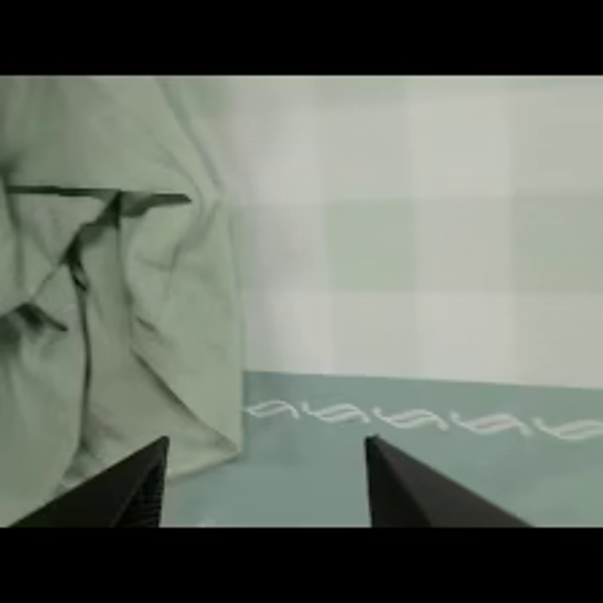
Q1. Which is nearer to the camera, would you say: point (82,475) or point (345,370)?
A1. point (345,370)

Q2. Which of the two, point (596,370) or point (246,375), is further from the camera?
A2. point (246,375)

Q3. What is the depth value of point (537,122), in mm?
A3. 251 mm

Q4. How far do you reckon point (82,475) is from point (391,259), in mm?
A4. 210 mm

Q5. Tell me the distance from the camera to point (405,410). Use mm.
A5. 290 mm

Q6. the depth at point (391,259), in mm?
A6. 279 mm

